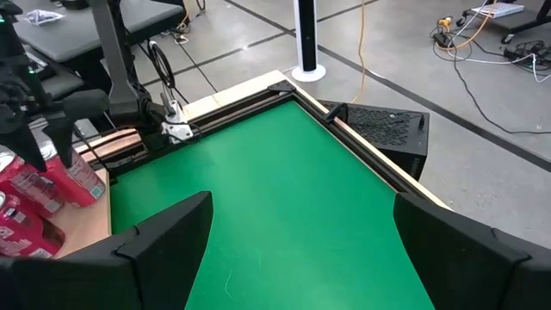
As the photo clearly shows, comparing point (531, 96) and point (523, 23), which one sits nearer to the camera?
point (531, 96)

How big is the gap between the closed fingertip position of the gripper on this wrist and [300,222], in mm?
400

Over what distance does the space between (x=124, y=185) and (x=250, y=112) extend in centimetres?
34.0

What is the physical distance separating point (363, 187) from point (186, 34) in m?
3.784

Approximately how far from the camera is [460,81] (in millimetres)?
2216

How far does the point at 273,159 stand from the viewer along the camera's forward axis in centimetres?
61.3

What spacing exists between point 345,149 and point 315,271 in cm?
27.7

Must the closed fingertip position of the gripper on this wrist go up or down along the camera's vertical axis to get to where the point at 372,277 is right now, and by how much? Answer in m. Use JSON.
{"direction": "down", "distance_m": 0.163}

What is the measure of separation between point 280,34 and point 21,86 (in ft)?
10.428

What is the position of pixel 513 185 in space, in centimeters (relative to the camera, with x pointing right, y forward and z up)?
(124.2, 146.1, -15.5)

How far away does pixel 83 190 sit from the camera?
492 millimetres

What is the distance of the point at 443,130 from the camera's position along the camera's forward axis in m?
1.836

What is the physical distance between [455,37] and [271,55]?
1809mm

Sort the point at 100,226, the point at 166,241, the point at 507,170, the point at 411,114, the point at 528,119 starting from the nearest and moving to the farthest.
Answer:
the point at 166,241, the point at 100,226, the point at 411,114, the point at 507,170, the point at 528,119

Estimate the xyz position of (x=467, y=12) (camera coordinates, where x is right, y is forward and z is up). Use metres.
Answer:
(1.971, 2.894, 1.508)

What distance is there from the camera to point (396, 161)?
0.975 metres

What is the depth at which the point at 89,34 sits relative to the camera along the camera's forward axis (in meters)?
0.894

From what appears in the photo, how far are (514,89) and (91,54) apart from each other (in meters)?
2.629

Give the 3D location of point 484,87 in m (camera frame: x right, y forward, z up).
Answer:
(1.576, 2.121, 0.529)

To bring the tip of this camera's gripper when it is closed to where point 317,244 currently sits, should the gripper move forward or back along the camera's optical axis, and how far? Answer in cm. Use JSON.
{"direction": "forward", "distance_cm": 35.5}

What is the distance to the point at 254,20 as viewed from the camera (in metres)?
3.684

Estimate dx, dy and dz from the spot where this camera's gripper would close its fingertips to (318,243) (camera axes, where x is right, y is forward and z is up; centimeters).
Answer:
(5.6, 35.6, -12.6)

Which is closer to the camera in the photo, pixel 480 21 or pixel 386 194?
pixel 386 194

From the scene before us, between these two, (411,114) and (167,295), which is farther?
(411,114)

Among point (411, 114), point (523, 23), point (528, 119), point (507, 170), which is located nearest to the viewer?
point (411, 114)

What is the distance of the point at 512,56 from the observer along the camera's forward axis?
7.744ft

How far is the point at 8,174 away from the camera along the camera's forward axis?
1.411 feet
